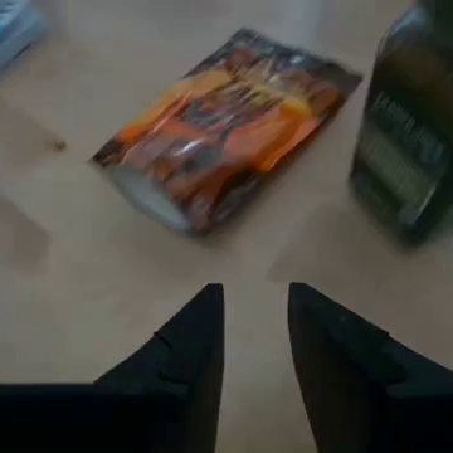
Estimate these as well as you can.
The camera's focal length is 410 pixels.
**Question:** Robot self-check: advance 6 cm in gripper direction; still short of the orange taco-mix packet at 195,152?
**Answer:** Yes.

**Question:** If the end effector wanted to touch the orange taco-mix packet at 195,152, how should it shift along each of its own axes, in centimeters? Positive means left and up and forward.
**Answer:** (2.0, 2.5, 8.0)

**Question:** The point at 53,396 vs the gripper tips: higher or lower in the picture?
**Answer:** Lower.

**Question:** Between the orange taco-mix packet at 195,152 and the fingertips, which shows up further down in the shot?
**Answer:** The fingertips.

